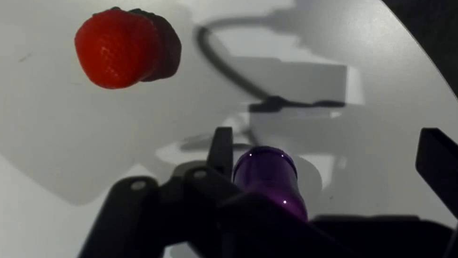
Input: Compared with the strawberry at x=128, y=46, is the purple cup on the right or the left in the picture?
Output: right
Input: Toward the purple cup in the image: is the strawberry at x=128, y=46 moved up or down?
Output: down
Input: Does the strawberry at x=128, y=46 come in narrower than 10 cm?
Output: yes
